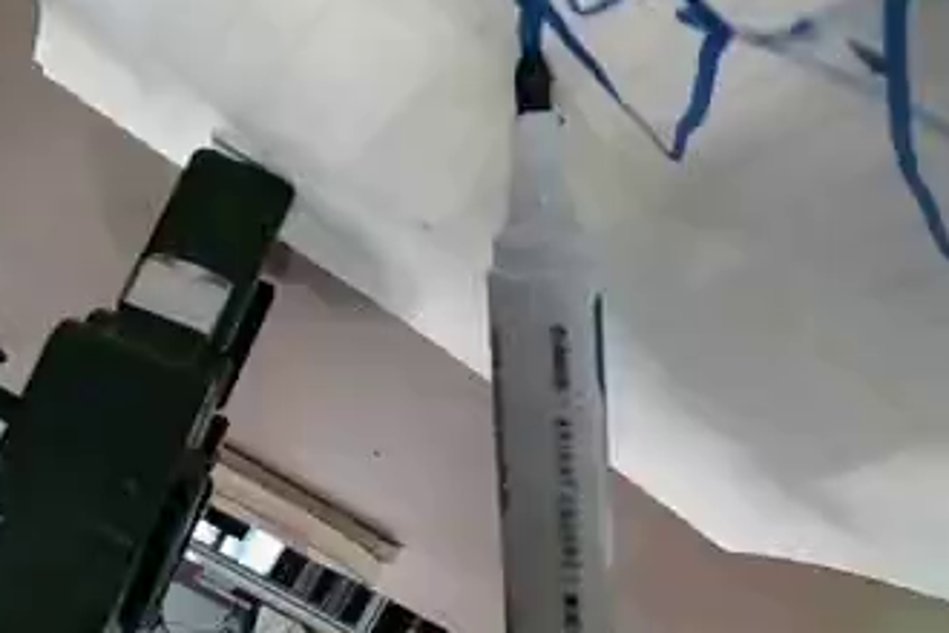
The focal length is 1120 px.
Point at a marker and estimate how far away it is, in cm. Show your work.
Pixel: (544, 274)
Edge pixels: (501, 511), (604, 506)
Span in pixels = √((604 - 501)² + (511 - 506)²) = 103 px
Actual span ≈ 1.3 cm
Distance from the camera = focal length · actual span / span in pixels = 1120 · 1.3 / 103 = 14.1 cm
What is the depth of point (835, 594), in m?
0.32
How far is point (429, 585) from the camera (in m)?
0.89
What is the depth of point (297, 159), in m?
0.20
